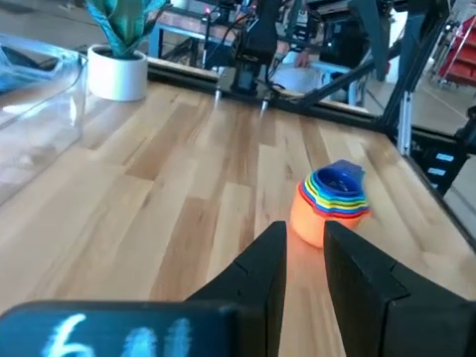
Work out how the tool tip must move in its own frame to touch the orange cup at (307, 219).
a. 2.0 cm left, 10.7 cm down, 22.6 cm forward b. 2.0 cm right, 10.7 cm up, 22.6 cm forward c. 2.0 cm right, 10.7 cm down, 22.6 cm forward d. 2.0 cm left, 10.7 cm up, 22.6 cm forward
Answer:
c.
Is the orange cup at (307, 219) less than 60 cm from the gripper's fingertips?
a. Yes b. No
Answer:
a.
